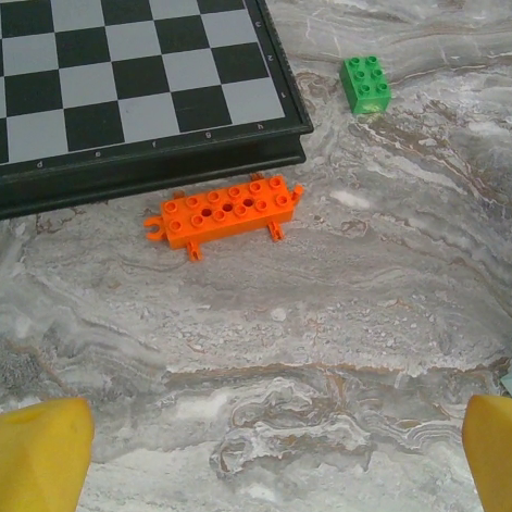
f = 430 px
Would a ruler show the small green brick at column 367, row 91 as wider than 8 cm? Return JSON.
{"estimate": false}
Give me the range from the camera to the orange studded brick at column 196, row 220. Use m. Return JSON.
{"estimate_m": 0.313}
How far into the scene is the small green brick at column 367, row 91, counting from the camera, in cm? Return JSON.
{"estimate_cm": 36.7}
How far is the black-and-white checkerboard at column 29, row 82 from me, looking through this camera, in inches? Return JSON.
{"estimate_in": 12.7}
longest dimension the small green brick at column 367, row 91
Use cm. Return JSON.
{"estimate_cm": 5.4}
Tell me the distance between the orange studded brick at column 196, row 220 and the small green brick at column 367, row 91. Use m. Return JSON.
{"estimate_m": 0.189}
